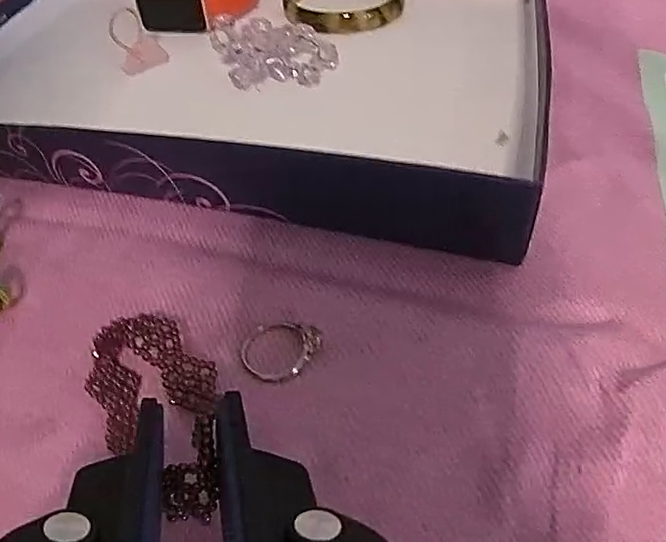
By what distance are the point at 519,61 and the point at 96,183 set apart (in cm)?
18.3

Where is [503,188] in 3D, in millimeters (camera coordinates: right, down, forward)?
(45, -21, 147)

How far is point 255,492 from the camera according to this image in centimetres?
8.6

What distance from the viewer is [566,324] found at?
15.3 cm

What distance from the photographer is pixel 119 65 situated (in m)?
0.263

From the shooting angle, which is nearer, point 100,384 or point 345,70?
point 100,384

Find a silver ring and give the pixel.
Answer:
[280, 351]

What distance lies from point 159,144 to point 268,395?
0.277 ft

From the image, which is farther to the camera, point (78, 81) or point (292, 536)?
point (78, 81)

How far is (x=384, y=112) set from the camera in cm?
21.8

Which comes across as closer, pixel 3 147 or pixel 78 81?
pixel 3 147

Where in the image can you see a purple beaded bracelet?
(156, 354)

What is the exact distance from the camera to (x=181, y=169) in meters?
0.179

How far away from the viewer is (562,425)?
0.134m

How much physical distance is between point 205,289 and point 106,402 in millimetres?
45

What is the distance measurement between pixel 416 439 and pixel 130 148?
0.124 m

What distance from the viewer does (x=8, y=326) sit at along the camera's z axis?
0.166m

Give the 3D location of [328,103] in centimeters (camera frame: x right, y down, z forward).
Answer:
(0.0, -6.5, 22.4)

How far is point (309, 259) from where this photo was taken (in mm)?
175
